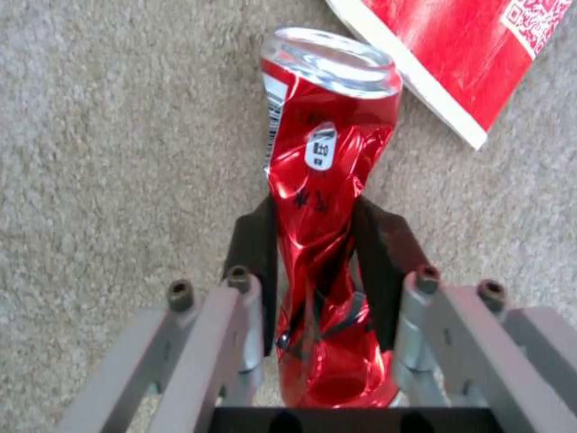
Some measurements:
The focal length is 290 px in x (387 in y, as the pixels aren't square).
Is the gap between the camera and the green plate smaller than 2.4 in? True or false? The camera can't see the green plate from here.
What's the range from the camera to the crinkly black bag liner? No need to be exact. I can't tell, because I don't see any crinkly black bag liner.
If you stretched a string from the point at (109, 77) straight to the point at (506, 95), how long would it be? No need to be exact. 7 in.
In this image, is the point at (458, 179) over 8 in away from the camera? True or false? False.
